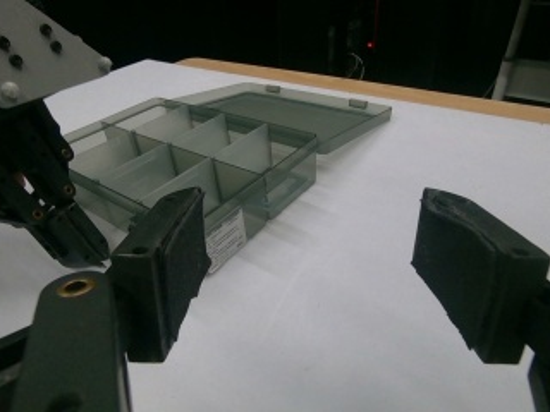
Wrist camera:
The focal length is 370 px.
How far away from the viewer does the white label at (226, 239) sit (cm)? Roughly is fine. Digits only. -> 23
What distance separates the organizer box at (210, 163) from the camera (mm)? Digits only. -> 263
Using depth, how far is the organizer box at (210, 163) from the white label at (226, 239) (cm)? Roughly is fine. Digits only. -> 6
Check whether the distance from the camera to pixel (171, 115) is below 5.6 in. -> No
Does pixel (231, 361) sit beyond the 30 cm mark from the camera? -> No
